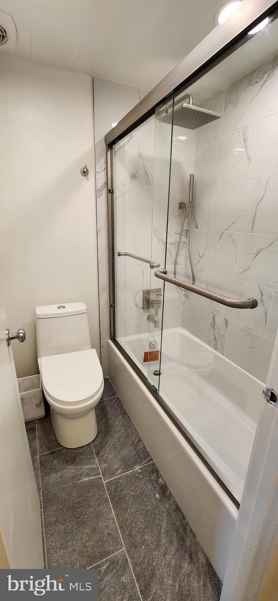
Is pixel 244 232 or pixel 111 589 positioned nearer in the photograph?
pixel 111 589

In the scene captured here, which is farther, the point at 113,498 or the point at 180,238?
the point at 180,238

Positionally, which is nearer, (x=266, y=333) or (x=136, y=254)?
(x=266, y=333)

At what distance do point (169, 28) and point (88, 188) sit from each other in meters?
0.91

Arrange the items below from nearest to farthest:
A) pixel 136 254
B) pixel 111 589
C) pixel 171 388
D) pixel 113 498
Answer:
pixel 111 589
pixel 113 498
pixel 171 388
pixel 136 254

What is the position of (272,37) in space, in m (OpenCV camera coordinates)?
(0.48, -0.95, 0.93)

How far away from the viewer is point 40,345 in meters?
1.72

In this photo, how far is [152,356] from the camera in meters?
1.69

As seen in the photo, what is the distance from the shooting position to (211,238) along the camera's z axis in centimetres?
188

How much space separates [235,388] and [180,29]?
196 cm

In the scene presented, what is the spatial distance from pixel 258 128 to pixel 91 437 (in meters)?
2.09

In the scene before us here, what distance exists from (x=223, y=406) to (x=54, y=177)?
1853 mm

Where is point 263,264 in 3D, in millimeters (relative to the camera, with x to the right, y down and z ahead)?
(729, -215, 1505)

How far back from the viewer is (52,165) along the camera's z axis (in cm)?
165

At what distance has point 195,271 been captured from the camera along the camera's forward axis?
81.0 inches

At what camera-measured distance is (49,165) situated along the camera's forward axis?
1644mm

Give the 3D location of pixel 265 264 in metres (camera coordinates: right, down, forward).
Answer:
(0.74, -0.21, 1.49)

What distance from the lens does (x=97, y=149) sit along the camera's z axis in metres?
1.75

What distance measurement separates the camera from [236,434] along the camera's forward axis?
1.45 m

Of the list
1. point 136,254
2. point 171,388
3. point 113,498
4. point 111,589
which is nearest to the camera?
point 111,589

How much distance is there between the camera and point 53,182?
5.51 feet

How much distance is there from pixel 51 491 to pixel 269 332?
1447mm

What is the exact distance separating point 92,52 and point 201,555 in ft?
8.15
